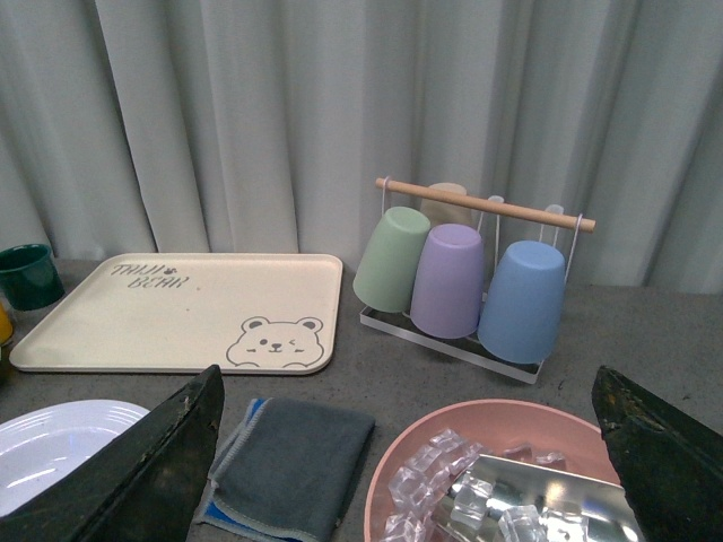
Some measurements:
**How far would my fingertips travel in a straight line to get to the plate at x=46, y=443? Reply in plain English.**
Around 17.1 inches to the plate at x=46, y=443.

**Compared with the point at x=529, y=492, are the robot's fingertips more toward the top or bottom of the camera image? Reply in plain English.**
The robot's fingertips are closer to the top edge than the point at x=529, y=492.

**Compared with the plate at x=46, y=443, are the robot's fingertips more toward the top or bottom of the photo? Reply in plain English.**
The robot's fingertips are nearer the top of the photo than the plate at x=46, y=443.

